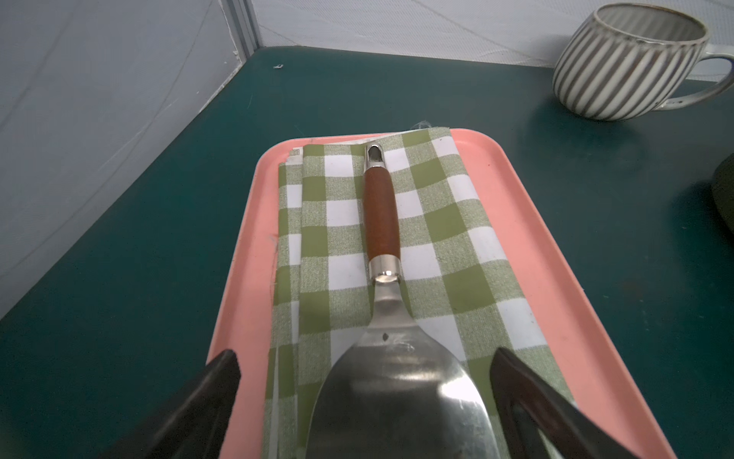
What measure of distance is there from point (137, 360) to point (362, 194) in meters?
0.17

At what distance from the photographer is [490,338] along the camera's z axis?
0.14m

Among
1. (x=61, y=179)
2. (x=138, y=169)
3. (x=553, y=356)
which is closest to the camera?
(x=553, y=356)

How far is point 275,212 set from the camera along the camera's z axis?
0.678 ft

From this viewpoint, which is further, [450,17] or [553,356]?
[450,17]

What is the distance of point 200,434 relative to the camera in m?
0.07

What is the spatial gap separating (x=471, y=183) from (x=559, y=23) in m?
0.28

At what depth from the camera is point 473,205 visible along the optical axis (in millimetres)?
188

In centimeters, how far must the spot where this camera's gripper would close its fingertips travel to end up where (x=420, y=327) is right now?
5.3

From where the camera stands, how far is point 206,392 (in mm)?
76

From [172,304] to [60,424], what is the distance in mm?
69

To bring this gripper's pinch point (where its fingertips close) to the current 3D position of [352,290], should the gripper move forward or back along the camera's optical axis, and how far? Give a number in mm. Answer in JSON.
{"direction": "forward", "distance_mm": 65}

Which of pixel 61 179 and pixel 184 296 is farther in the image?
pixel 61 179

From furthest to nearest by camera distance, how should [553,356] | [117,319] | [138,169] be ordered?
[138,169] → [117,319] → [553,356]

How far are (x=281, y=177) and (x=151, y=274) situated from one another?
0.375ft

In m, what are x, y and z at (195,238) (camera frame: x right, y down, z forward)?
(-0.132, 0.011, 0.200)

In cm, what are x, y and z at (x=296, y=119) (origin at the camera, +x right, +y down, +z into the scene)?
(-7.6, -10.9, 28.9)

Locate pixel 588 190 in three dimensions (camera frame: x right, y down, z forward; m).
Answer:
(0.192, -0.026, 0.218)

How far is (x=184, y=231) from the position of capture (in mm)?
205

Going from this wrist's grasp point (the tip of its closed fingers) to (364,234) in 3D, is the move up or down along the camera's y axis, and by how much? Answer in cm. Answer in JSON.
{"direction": "up", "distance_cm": 4.3}

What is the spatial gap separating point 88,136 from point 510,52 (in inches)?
19.31

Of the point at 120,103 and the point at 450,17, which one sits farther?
the point at 450,17

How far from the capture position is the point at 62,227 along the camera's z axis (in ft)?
0.74

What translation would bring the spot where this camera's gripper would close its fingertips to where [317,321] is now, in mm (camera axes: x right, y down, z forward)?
(-27, 3, 55)

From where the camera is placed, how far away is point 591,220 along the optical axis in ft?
0.66

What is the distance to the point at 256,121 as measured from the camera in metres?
0.29

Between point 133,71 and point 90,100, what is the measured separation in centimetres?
5.4
